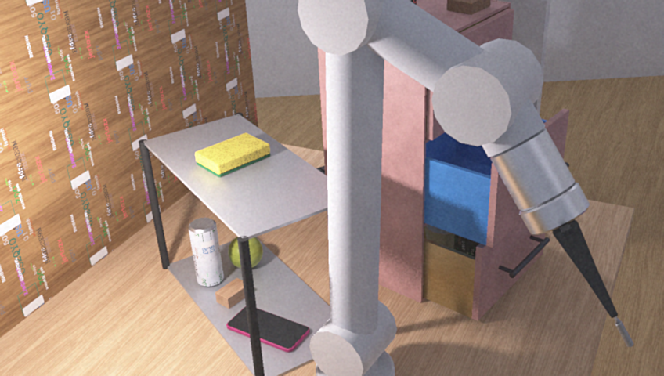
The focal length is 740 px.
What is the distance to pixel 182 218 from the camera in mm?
1715

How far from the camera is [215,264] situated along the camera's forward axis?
145.0 centimetres

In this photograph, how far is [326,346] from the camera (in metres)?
1.149

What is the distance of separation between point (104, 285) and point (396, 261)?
594 mm

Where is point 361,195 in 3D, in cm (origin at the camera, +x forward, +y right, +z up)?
(100.9, 4.0, -1.0)

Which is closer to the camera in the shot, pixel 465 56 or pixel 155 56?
pixel 465 56

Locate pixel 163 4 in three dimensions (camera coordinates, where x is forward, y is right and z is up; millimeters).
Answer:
(1611, -367, 399)

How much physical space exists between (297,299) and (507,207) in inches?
17.35

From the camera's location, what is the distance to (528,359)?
1.259 meters

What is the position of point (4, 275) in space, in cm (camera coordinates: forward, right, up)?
(135.3, -59.8, -15.9)

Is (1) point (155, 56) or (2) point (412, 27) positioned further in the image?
(1) point (155, 56)

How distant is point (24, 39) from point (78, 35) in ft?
0.420

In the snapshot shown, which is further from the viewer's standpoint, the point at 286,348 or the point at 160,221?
the point at 160,221

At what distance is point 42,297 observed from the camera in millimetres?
1449

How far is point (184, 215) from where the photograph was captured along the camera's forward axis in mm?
1730

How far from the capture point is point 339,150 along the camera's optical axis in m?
0.980

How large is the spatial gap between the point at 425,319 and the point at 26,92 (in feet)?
2.718

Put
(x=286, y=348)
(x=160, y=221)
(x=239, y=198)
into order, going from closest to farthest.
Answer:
1. (x=239, y=198)
2. (x=286, y=348)
3. (x=160, y=221)

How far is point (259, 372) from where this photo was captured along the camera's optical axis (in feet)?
3.969

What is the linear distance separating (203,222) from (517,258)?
606 millimetres

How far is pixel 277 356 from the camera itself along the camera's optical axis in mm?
1286

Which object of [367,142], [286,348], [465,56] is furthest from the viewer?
[286,348]

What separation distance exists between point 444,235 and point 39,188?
77.7 centimetres
